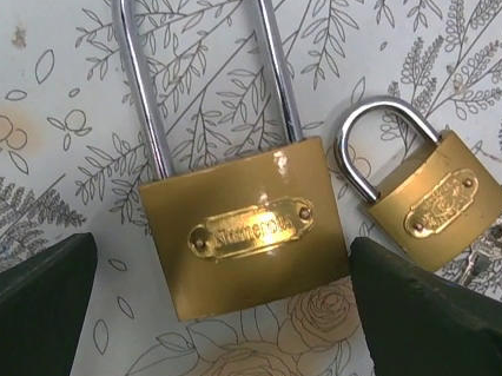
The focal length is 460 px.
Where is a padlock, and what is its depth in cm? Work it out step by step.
Location: (246, 230)
Endpoints: (144, 134), (293, 93)
Size in the image = sqrt((293 - 144)^2 + (134 - 93)^2) = 155 px
Actual size ≈ 4.8 cm
Depth = focal length * actual size / size in the image = 460 * 4.8 / 155 = 14.2 cm
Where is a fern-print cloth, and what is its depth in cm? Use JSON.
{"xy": [0, 144], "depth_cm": 14.5}
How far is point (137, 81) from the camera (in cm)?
14.2
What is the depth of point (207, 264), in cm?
13.9
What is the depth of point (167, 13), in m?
0.142
